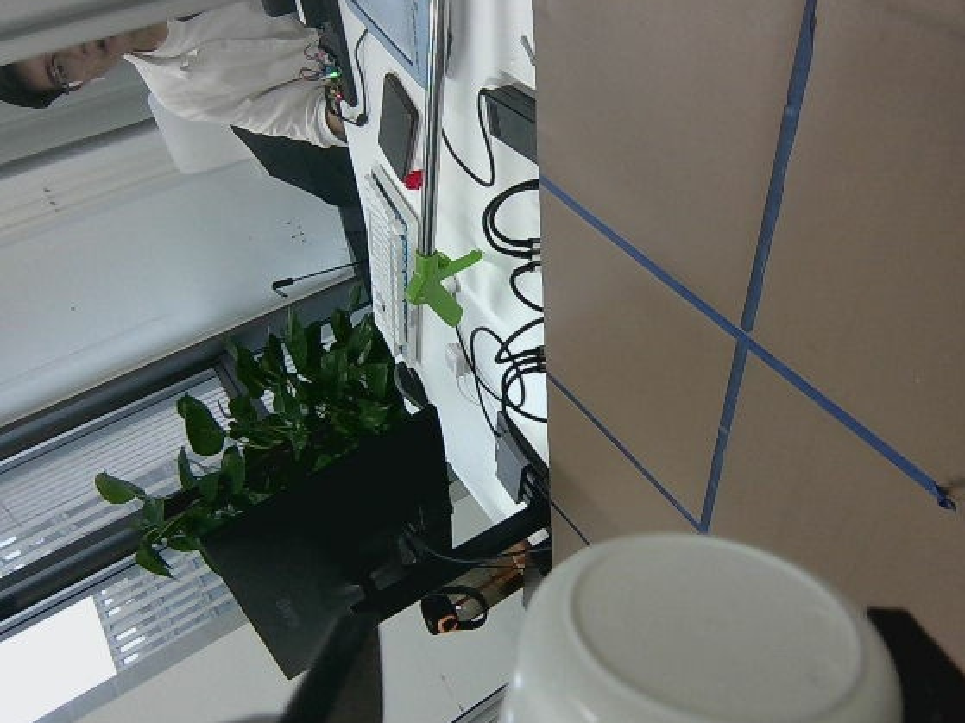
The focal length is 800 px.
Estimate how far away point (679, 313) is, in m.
0.588
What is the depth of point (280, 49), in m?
1.469
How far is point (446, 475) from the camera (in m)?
1.138
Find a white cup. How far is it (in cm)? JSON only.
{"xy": [668, 644], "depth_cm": 11.1}
